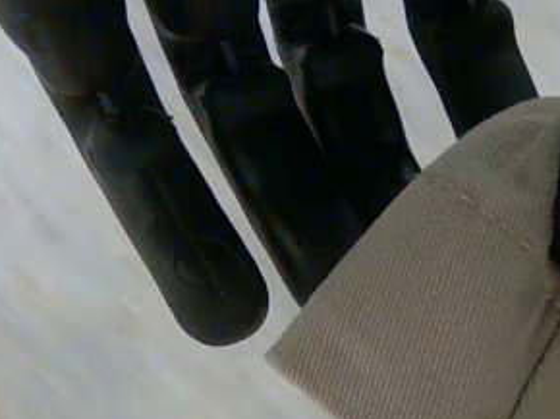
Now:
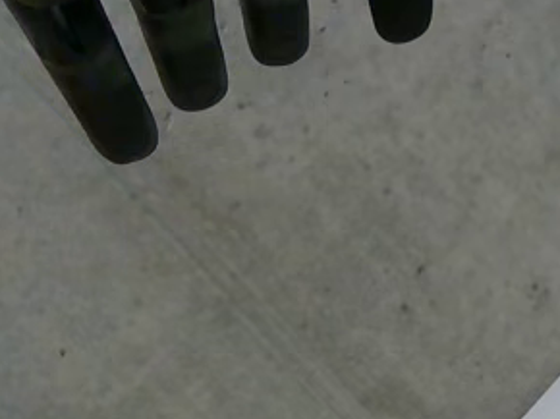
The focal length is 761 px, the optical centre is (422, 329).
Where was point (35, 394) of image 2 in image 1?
out of view
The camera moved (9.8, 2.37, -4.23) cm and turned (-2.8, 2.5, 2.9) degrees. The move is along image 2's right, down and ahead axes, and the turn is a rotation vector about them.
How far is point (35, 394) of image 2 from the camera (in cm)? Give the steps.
In image 1: out of view, so can't triangulate
Estimated depth ≈ 58.5 cm
